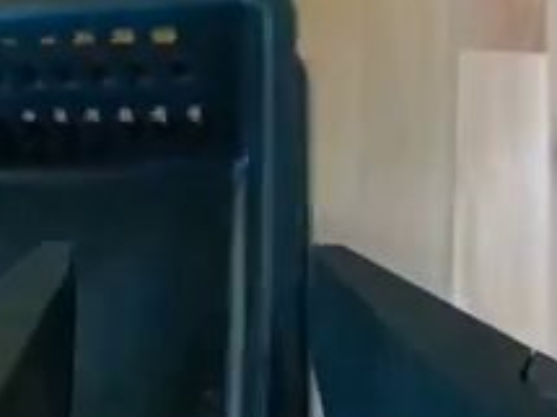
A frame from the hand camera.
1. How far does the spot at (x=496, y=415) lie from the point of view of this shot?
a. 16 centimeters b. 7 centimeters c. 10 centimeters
b. 7 centimeters
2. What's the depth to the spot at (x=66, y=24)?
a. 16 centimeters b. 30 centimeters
a. 16 centimeters
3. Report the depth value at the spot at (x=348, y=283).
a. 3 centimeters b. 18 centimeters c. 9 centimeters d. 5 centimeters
c. 9 centimeters
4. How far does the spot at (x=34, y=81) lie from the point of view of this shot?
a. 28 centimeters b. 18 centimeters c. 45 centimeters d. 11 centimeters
b. 18 centimeters
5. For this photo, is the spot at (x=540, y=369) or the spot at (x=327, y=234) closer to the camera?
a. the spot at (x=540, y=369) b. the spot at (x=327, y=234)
a. the spot at (x=540, y=369)
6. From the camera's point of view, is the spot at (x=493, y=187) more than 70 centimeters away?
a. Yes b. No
b. No
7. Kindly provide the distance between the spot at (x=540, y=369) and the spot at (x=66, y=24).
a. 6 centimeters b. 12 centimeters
b. 12 centimeters
